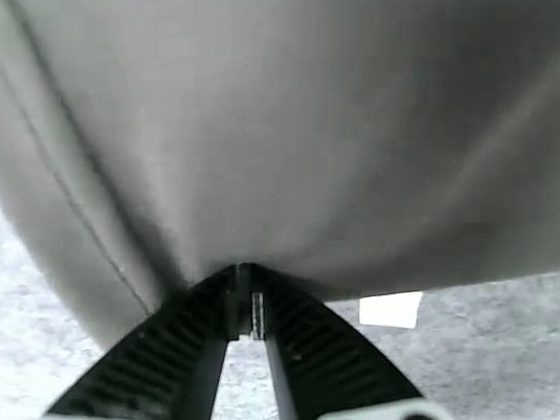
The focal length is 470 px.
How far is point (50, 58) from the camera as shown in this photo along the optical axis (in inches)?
3.34

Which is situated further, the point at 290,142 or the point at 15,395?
the point at 15,395

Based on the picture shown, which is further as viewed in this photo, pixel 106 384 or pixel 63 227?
pixel 63 227

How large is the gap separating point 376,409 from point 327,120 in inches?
2.12

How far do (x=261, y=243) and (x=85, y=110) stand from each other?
0.051 meters

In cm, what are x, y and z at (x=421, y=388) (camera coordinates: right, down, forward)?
(4.7, 5.9, 16.0)

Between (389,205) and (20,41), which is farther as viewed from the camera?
(389,205)

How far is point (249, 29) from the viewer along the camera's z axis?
0.272 feet

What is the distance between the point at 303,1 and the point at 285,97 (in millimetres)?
19

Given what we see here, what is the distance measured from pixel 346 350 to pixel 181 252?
0.154 ft

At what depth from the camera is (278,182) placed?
0.349 feet

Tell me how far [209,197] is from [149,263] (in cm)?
2.5

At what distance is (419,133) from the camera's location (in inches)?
3.93

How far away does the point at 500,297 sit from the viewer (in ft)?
0.434

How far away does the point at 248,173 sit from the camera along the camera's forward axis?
0.104 m

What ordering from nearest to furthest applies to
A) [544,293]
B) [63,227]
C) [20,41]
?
[20,41] → [63,227] → [544,293]

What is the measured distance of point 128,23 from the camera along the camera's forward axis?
81 mm

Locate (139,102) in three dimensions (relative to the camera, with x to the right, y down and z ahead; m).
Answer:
(-0.027, -0.021, 0.092)

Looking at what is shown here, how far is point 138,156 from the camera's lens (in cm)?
10.0

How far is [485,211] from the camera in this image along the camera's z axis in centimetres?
11.2

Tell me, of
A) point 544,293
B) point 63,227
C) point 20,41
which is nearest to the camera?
point 20,41

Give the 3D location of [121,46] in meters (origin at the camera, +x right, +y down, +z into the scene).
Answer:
(-0.028, -0.029, 0.084)

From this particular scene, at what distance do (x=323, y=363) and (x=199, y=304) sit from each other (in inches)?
1.31
